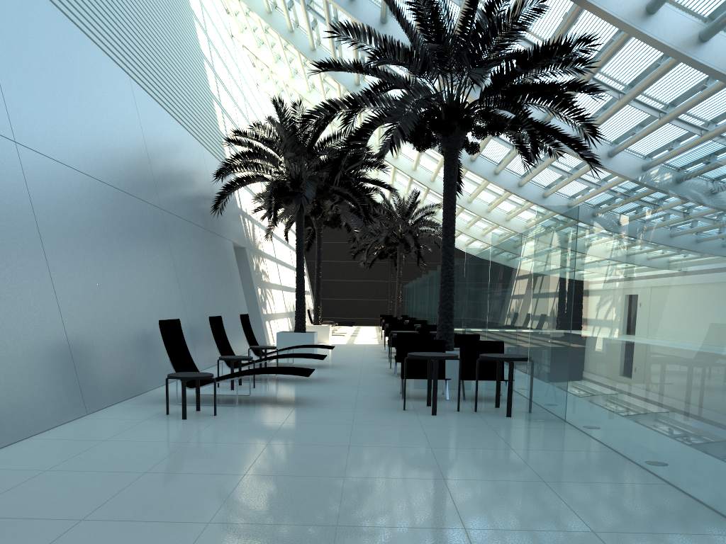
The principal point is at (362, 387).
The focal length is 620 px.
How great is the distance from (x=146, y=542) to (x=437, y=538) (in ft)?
5.70

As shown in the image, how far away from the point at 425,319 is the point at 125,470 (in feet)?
66.3

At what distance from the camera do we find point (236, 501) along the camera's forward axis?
4.42 meters

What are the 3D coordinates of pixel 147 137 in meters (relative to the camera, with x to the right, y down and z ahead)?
(-4.25, -4.93, 12.21)

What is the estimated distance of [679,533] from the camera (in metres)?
3.96

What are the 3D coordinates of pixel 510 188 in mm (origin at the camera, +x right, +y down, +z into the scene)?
(5215, -7030, 21910)

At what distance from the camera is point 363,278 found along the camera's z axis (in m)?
40.9

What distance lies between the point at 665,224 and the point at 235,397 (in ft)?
20.4

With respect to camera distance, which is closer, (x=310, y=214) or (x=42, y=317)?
(x=42, y=317)

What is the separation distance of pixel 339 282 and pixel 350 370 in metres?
28.3

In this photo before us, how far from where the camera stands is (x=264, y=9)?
21.2 m

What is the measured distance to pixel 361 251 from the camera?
3794 centimetres

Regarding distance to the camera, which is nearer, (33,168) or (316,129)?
(33,168)

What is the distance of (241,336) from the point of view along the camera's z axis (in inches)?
671

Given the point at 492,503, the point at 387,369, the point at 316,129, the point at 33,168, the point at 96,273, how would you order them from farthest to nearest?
the point at 316,129 > the point at 387,369 > the point at 96,273 > the point at 33,168 > the point at 492,503

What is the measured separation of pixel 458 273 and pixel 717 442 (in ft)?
39.5

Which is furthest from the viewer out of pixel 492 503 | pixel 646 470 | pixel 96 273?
pixel 96 273

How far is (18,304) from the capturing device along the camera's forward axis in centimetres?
659

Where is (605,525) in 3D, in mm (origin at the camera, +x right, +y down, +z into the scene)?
(1601, 913, 4076)

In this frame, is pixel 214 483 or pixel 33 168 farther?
pixel 33 168

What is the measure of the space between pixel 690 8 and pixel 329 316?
32.3m

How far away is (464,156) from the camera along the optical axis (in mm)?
21783

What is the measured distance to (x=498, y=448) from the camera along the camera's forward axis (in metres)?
6.22
